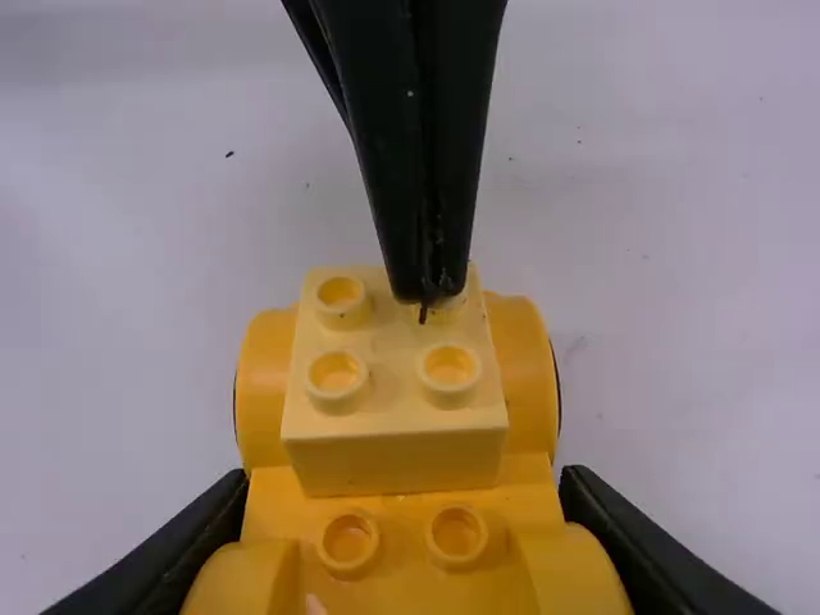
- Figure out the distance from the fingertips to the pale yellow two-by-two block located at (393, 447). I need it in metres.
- 0.024m
